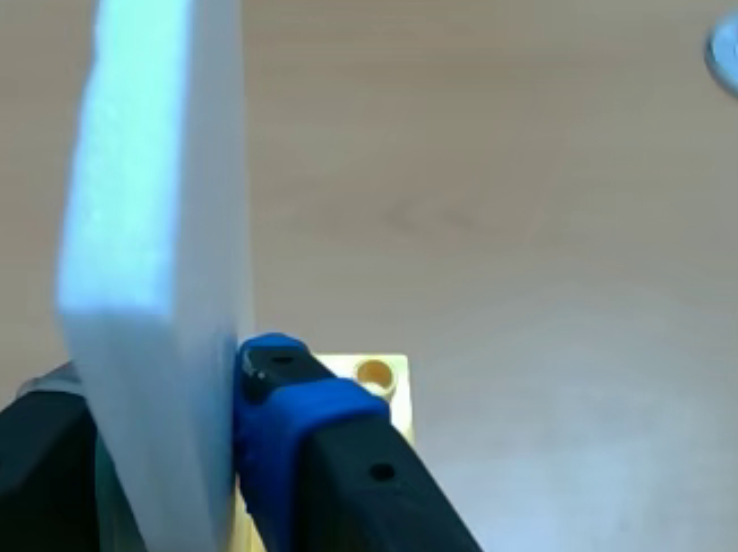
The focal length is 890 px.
Query: Report the depth value at the spot at pixel (406, 489). Give it in centimetres.
Result: 8.3 cm
Query: Report the depth value at the spot at pixel (490, 259). Give it in centimetres.
Result: 35.5 cm
Query: Report the depth value at the spot at pixel (347, 259). Give it in centimetres.
Result: 35.2 cm
Query: Report the depth value at the spot at pixel (487, 408). Give it in centimetres.
Result: 31.0 cm
